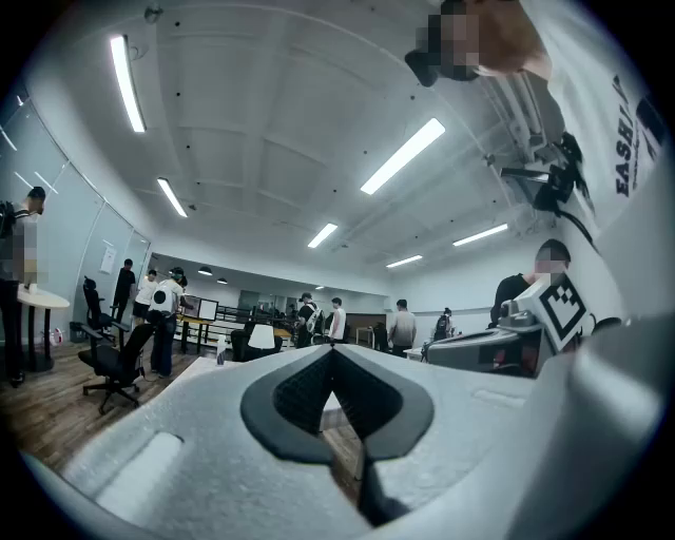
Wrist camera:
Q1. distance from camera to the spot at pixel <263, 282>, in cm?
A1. 604 cm

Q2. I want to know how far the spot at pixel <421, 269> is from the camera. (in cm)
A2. 518 cm

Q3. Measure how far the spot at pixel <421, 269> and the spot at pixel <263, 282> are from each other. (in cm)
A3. 597 cm

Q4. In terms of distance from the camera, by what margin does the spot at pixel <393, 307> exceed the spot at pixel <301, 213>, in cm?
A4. 203 cm

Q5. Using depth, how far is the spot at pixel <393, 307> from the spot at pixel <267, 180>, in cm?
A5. 585 cm

